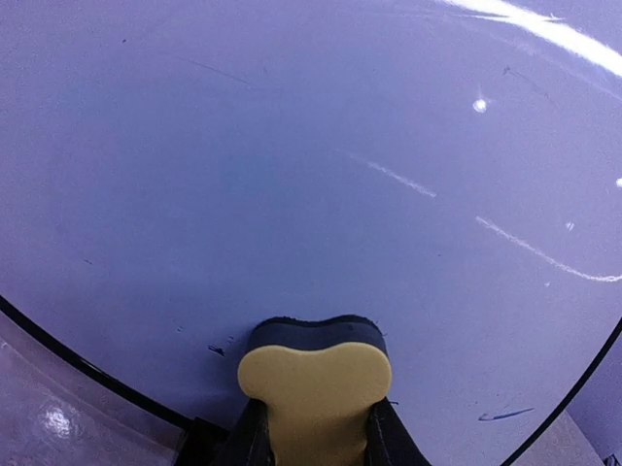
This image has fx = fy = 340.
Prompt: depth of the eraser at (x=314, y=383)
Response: Around 0.081 meters

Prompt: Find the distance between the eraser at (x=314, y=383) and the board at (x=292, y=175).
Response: Around 0.054 meters

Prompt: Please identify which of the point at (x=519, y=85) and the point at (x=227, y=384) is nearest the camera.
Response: The point at (x=519, y=85)

